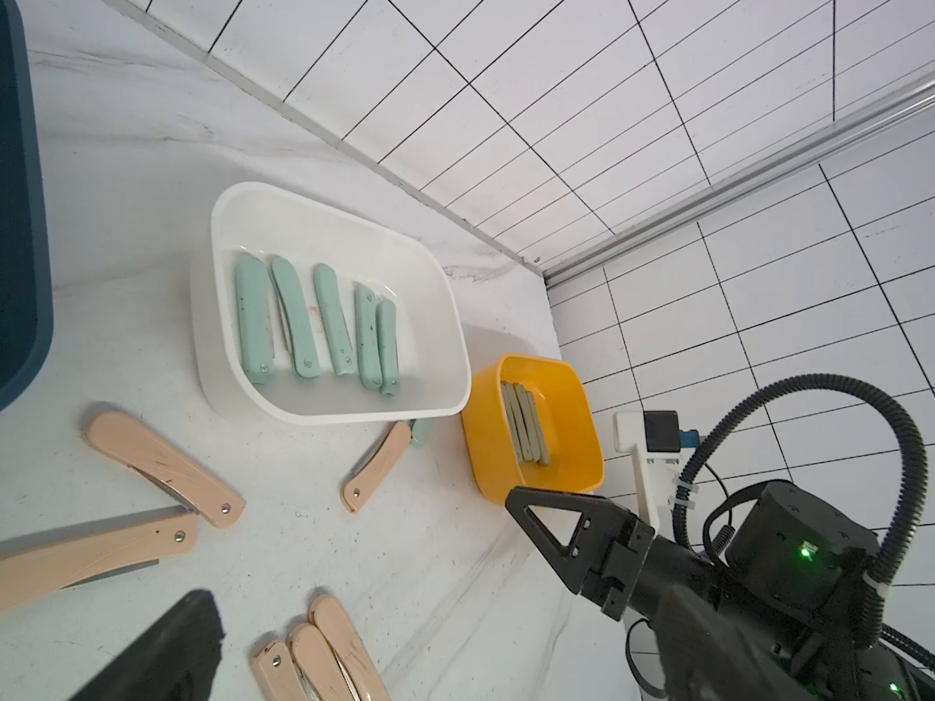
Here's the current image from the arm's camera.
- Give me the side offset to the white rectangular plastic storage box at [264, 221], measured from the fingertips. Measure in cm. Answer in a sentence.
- The side offset from the fingertips to the white rectangular plastic storage box at [264, 221] works out to 12.4 cm to the left.
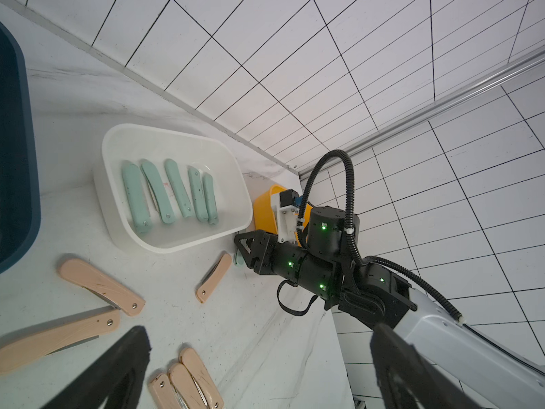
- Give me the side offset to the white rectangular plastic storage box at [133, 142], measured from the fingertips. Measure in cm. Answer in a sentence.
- The side offset from the fingertips to the white rectangular plastic storage box at [133, 142] works out to 17.2 cm to the left.
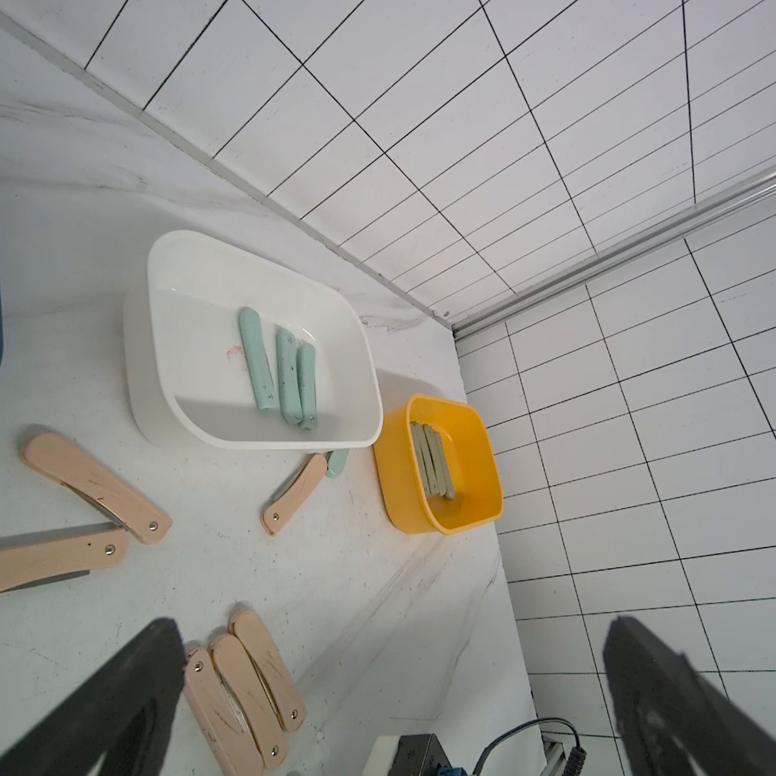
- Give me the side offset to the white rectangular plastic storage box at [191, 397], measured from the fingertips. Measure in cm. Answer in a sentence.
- The side offset from the fingertips to the white rectangular plastic storage box at [191, 397] works out to 15.9 cm to the left.
